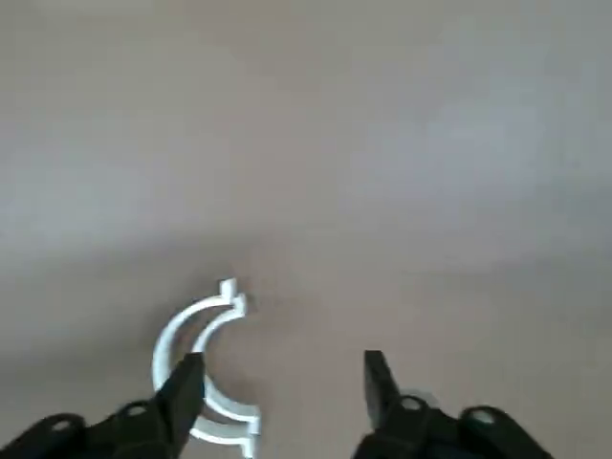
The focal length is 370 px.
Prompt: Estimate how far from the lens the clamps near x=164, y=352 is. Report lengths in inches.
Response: It's 16.4 in away.

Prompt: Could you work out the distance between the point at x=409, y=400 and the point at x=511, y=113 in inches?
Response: Around 15.4 in.

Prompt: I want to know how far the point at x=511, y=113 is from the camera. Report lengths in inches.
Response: Looks like 15.5 in.

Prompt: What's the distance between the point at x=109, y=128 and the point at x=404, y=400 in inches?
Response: ~16.6 in

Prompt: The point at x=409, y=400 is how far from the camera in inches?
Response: It's roughly 4.0 in from the lens.

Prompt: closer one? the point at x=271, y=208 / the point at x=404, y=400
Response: Looks like the point at x=404, y=400.

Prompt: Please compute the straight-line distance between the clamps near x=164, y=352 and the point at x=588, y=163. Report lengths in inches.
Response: ~20.1 in

